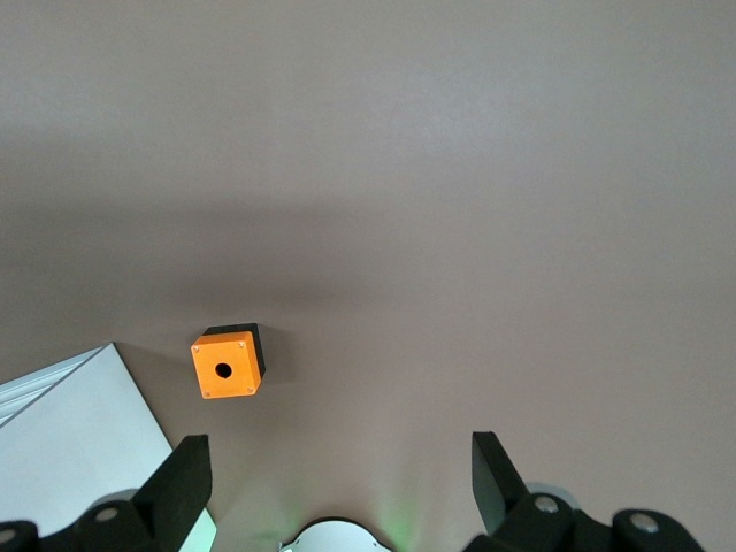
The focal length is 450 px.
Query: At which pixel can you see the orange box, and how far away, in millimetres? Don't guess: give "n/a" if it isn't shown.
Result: (225, 362), 570 mm
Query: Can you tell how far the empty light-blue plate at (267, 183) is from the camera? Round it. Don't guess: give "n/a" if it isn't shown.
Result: n/a
